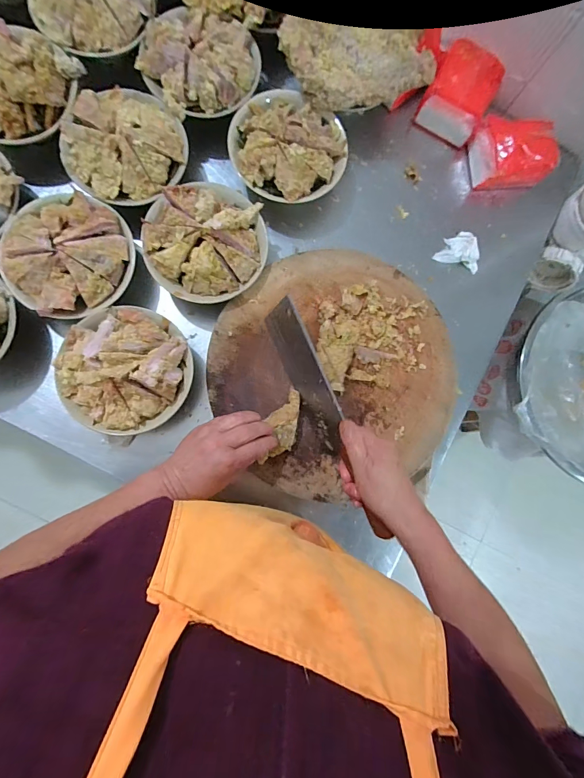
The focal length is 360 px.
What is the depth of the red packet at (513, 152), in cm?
56.2
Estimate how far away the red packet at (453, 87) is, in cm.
56.2
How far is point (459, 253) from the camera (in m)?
0.561
